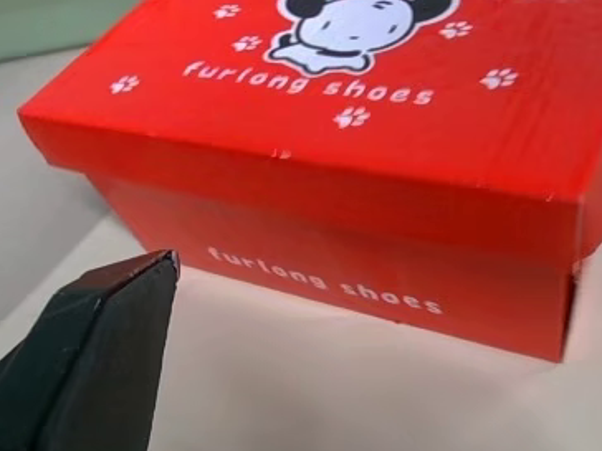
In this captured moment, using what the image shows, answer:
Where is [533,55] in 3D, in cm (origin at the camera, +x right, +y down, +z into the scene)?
(7.0, -5.2, 19.5)

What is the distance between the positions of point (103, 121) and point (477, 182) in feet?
0.428

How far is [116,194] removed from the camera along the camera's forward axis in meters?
0.259

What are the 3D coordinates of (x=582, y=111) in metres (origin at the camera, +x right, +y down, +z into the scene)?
(0.076, -0.031, 0.172)

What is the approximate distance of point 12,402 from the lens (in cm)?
6.4

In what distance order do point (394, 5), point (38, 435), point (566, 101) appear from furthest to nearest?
point (394, 5) > point (566, 101) > point (38, 435)

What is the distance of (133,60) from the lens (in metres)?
0.250

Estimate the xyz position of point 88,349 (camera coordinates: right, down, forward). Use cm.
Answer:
(-2.2, 1.3, 7.0)

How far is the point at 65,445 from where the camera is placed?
0.208 feet

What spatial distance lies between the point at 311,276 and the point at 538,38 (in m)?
0.109

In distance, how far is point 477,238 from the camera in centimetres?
17.7

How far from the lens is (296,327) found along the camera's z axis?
0.241 metres

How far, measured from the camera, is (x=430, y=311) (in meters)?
0.215

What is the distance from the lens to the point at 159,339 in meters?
0.096

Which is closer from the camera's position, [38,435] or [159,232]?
[38,435]

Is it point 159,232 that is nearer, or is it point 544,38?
point 544,38

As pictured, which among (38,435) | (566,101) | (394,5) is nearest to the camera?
(38,435)

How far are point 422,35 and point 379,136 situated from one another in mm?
52

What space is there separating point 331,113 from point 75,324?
0.137m

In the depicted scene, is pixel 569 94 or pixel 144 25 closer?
pixel 569 94

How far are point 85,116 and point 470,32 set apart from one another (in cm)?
13.4

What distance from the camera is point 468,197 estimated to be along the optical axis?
167 mm

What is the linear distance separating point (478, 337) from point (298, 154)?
8.7 centimetres
